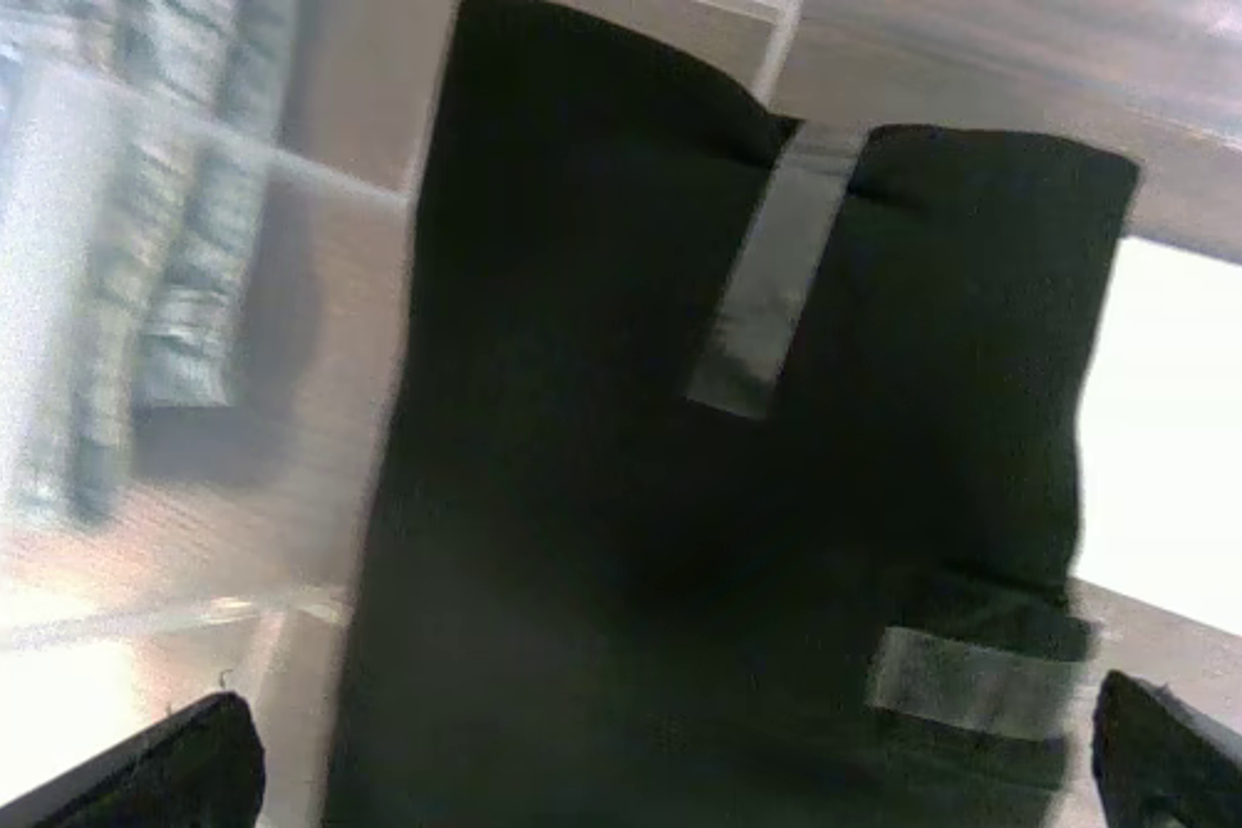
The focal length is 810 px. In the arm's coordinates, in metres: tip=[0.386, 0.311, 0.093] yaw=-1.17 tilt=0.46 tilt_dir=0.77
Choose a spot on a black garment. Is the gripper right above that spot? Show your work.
Black garment: at (650, 559)
Going straight down, the gripper lands at: (674, 669)
Gap right in the image ≈ -0.004 m
Gap up in the image ≈ 0.017 m
Image right, in the arm's axes = (cos(yaw), sin(yaw)) = (cos(-1.17), sin(-1.17)) = (0.390, -0.921)
Image up, in the arm's axes = (-sin(yaw), cos(yaw)) = (0.921, 0.390)
Move = gap right * image right + gap up * image up = -0.004 * (0.390, -0.921) + 0.017 * (0.921, 0.390) = (0.014, 0.010) m
New position = tip + move = (0.386, 0.311) + (0.014, 0.010) = (0.400, 0.321) m
Length of the move = sqrt(0.014^2 + 0.010^2) = 0.017 m
Lined up (within 0.02 m)? 0.017 < 0.02, so yes
